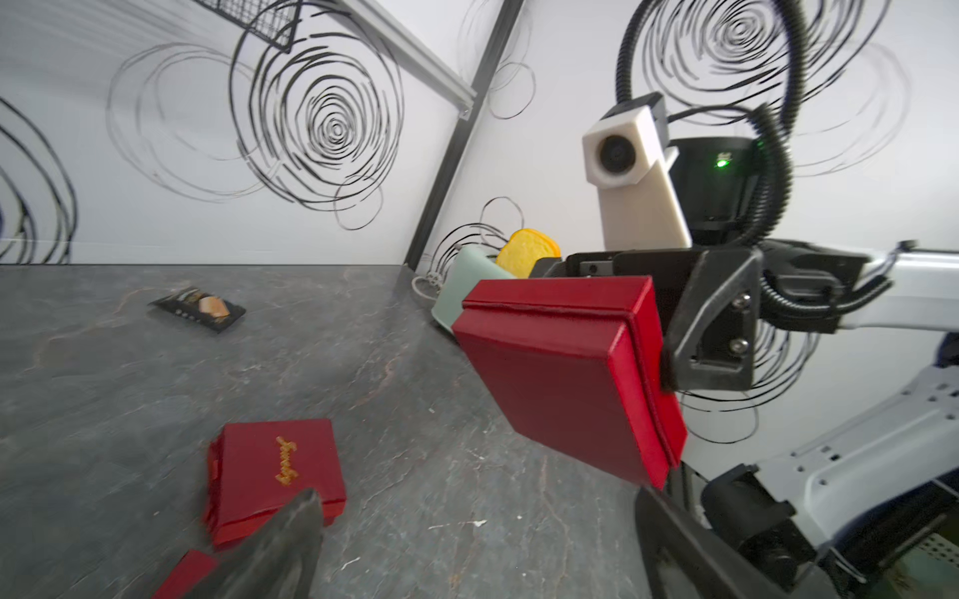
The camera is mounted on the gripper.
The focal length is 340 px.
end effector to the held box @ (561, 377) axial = 0.04 m
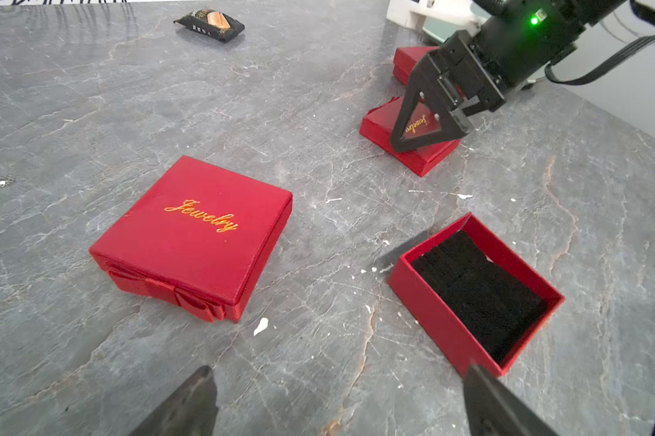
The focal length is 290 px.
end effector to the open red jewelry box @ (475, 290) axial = 0.10 m
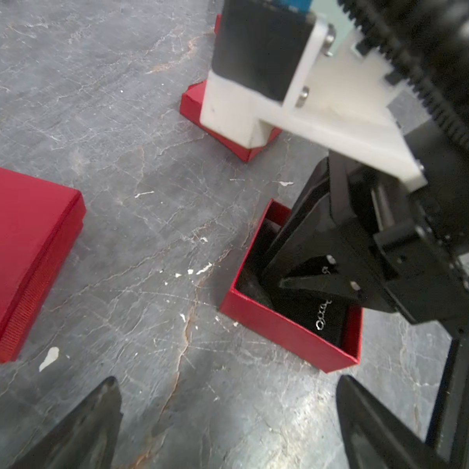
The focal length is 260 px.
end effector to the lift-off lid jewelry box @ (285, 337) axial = 0.06 m
